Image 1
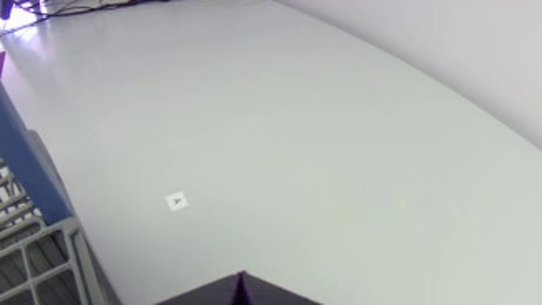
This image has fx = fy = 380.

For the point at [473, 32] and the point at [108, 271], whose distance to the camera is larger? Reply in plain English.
Measured from the camera, the farther of the point at [473, 32] and the point at [108, 271] is the point at [473, 32].

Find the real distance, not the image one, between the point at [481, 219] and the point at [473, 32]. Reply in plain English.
The distance from the point at [481, 219] to the point at [473, 32] is 25.5cm.

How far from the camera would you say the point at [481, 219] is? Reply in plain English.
Relative to the camera, the point at [481, 219] sits at a depth of 27.9cm.

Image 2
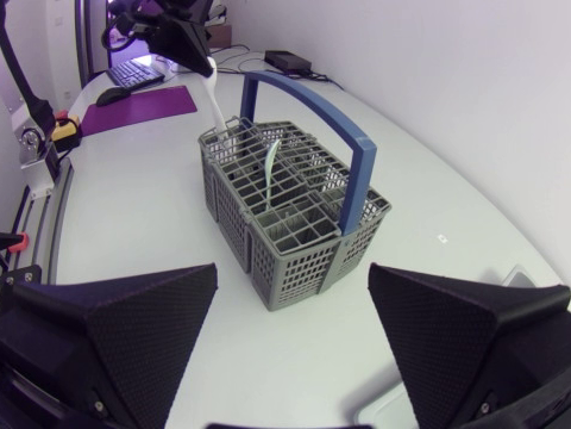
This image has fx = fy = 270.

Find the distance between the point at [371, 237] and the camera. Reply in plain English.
The point at [371, 237] has a depth from the camera of 30.0cm.

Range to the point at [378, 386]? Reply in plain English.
The point at [378, 386] is at a depth of 24.6cm.

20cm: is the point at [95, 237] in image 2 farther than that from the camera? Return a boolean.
True

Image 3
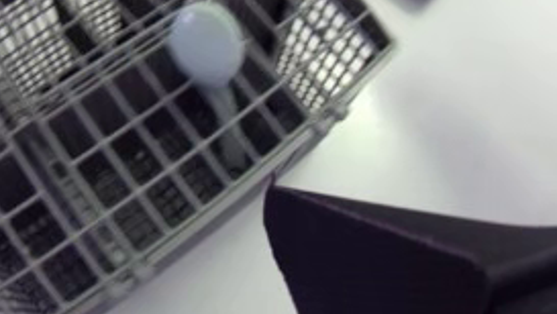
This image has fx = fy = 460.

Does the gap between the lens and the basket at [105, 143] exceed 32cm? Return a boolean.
False

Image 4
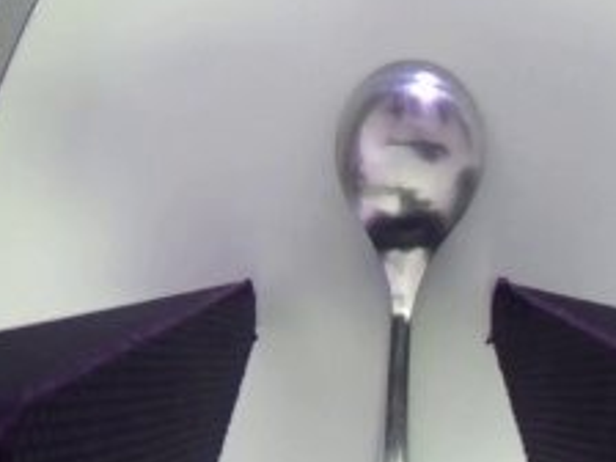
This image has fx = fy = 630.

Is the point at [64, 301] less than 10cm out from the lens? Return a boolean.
False

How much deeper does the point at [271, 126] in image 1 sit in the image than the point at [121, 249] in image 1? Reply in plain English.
From the camera, the point at [271, 126] in image 1 is more distant than the point at [121, 249] in image 1 by 12.3cm.

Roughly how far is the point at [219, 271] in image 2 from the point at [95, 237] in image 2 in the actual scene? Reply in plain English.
Taking depth into account, the point at [219, 271] in image 2 and the point at [95, 237] in image 2 are 20.8cm apart.

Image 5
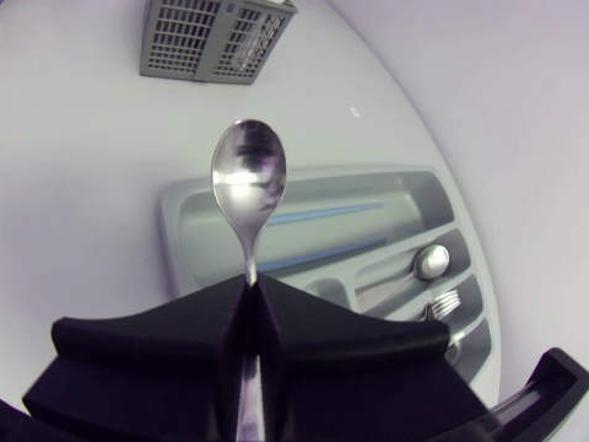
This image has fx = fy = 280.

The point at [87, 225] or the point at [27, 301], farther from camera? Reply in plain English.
Of the point at [87, 225] and the point at [27, 301], the more distant from the viewpoint is the point at [87, 225].

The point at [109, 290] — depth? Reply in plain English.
From the look of it, the point at [109, 290] is 15.9cm from the camera.

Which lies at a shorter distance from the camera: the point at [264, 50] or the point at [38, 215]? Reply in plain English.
For the point at [264, 50] versus the point at [38, 215], closer to the camera is the point at [38, 215].

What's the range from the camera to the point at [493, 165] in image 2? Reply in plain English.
The distance from the camera to the point at [493, 165] in image 2 is 51.7cm.

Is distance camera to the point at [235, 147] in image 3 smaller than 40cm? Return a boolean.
True

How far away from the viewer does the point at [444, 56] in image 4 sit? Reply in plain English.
The estimated depth of the point at [444, 56] in image 4 from the camera is 12.3cm.

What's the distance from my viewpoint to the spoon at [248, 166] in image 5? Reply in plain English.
The distance between the lens and the spoon at [248, 166] in image 5 is 11.3cm.

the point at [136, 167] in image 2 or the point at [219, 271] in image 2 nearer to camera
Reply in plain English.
Comparing the point at [136, 167] in image 2 and the point at [219, 271] in image 2, the smaller distance from the camera belongs to the point at [219, 271] in image 2.

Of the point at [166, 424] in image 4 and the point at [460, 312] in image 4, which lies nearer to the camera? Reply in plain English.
Checking the point at [166, 424] in image 4 against the point at [460, 312] in image 4, the one with less depth is the point at [166, 424] in image 4.

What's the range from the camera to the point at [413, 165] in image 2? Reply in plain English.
From the lens, the point at [413, 165] in image 2 is about 59.6cm away.

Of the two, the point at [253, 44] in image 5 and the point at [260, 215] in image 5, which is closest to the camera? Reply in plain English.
The point at [253, 44] in image 5 and the point at [260, 215] in image 5 differ in depth, and the closer of them is the point at [260, 215] in image 5.

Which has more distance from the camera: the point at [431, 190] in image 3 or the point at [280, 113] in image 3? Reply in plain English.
Checking the point at [280, 113] in image 3 against the point at [431, 190] in image 3, the farther from the camera turns out to be the point at [431, 190] in image 3.

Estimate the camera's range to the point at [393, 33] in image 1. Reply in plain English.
The point at [393, 33] in image 1 has a depth from the camera of 53.1cm.

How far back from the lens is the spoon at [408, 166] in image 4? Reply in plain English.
The estimated depth of the spoon at [408, 166] in image 4 from the camera is 12.2cm.

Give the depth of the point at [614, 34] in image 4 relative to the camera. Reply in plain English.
The picture puts the point at [614, 34] in image 4 at a depth of 11.7cm.

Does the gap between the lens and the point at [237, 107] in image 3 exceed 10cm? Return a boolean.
True

